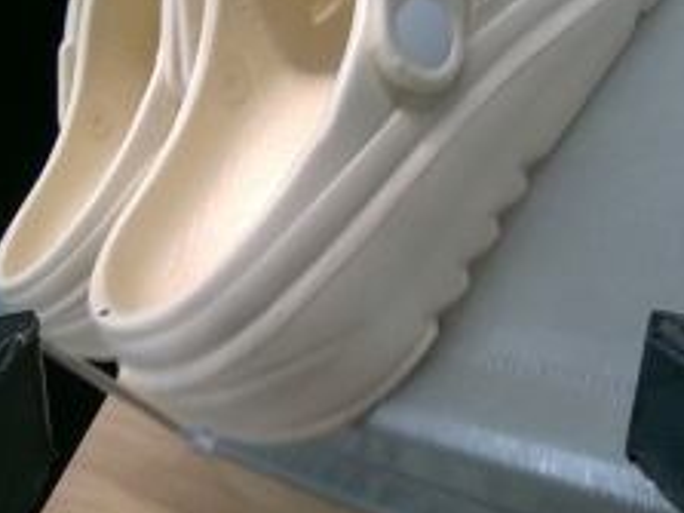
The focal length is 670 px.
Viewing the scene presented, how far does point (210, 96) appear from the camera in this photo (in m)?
0.211

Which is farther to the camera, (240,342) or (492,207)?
(492,207)

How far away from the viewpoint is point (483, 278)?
0.572ft

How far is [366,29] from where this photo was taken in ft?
0.491

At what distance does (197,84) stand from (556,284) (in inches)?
4.84

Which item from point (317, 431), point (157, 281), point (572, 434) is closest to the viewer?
point (572, 434)

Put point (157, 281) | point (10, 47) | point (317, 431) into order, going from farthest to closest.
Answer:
point (10, 47) → point (157, 281) → point (317, 431)

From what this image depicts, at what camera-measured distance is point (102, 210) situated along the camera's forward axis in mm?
211

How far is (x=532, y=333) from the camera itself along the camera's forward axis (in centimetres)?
15.5

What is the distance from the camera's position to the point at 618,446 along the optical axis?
0.125 m

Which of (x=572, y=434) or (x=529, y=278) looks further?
(x=529, y=278)

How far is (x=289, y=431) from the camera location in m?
0.153

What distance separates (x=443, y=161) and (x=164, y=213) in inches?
3.49

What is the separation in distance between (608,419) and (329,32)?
0.162m

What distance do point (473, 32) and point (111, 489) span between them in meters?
0.494

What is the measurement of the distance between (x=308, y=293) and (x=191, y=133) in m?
0.089

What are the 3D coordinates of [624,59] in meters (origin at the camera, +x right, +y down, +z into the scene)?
(0.078, -0.055, 0.199)

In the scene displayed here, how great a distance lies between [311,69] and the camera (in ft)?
0.752

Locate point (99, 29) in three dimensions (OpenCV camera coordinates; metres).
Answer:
(-0.102, -0.096, 0.278)

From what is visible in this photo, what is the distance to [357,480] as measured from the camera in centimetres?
39.4

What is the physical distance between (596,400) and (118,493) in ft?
1.580

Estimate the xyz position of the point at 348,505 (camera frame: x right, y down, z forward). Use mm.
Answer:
(3, 147, 388)

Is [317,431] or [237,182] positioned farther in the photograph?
[237,182]
